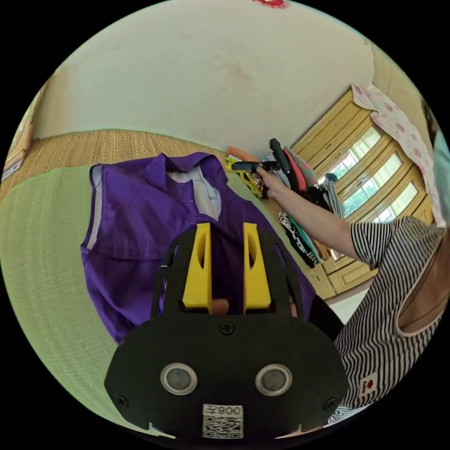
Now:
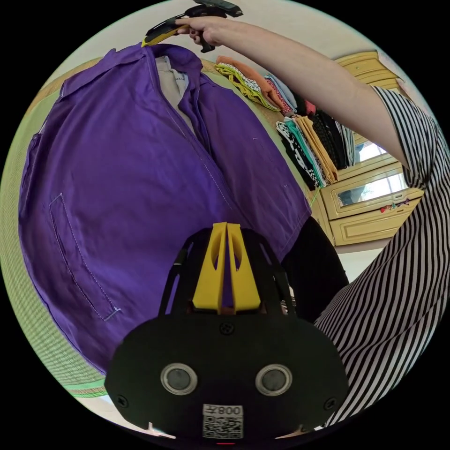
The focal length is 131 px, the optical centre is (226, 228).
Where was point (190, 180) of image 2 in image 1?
hidden
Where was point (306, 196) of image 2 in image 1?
[310, 277]
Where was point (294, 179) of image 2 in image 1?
[300, 271]
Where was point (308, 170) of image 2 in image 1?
[308, 253]
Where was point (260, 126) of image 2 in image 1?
[273, 233]
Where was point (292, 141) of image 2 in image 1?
[293, 231]
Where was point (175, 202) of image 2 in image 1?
hidden
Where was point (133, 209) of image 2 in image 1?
hidden
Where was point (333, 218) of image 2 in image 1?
[331, 272]
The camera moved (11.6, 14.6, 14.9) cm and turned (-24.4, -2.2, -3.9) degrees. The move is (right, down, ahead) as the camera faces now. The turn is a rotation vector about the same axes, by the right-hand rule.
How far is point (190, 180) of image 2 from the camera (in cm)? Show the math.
Match in image 1: hidden, so can't triangulate
Estimated depth ≈ 16.7 cm
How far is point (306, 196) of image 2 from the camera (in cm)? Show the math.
Match in image 1: (310, 277)
Lens distortion: too large to triangulate
Estimated depth ≈ 45.7 cm
